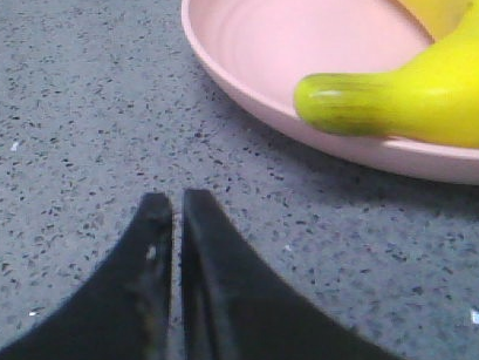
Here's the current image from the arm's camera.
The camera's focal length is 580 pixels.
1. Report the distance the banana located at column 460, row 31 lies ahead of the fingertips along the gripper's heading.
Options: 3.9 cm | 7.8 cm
7.8 cm
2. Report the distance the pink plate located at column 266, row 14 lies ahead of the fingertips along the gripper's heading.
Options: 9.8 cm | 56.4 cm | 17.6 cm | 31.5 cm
17.6 cm
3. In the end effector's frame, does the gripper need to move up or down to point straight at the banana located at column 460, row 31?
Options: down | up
up
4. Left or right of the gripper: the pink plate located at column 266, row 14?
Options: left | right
right
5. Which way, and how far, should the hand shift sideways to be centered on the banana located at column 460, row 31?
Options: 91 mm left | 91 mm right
91 mm right
